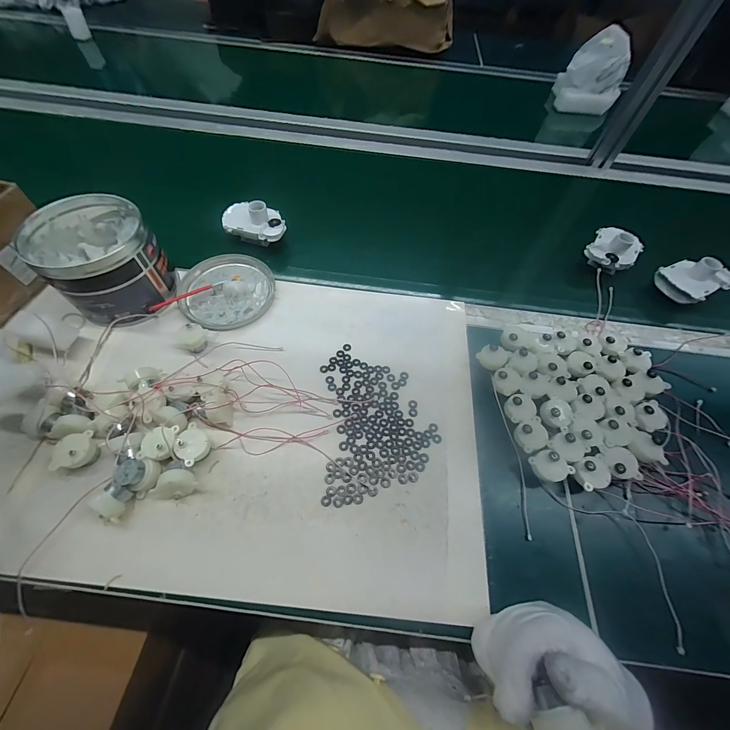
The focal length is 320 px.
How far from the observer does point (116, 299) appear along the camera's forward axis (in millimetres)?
394

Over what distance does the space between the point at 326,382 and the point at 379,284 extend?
187 mm

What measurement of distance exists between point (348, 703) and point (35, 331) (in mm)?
472

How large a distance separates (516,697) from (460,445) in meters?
0.201

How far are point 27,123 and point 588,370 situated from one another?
3.930 feet

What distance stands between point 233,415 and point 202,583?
0.162 meters

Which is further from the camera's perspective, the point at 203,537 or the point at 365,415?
the point at 365,415

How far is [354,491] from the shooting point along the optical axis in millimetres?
332

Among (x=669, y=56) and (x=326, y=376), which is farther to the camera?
(x=669, y=56)

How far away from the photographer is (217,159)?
797 mm

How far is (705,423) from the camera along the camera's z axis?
386mm

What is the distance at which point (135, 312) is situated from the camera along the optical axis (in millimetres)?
409

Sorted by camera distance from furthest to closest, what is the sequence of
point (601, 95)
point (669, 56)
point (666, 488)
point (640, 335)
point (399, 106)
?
point (399, 106) > point (601, 95) > point (669, 56) > point (640, 335) > point (666, 488)

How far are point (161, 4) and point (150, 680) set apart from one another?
1932 millimetres

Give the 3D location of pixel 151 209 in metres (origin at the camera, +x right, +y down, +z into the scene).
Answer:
(-0.564, -0.411, 0.833)

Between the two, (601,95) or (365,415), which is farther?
(601,95)

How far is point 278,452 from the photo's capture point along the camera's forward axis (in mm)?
348

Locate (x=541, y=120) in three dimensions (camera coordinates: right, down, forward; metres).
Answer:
(0.484, -0.671, 0.866)

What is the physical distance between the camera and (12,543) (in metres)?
0.289

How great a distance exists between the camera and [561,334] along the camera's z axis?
412mm

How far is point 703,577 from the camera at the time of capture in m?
0.304

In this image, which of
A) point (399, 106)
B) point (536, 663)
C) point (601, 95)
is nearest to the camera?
point (536, 663)

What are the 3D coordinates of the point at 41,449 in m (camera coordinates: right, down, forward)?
(-0.344, 0.090, 0.336)
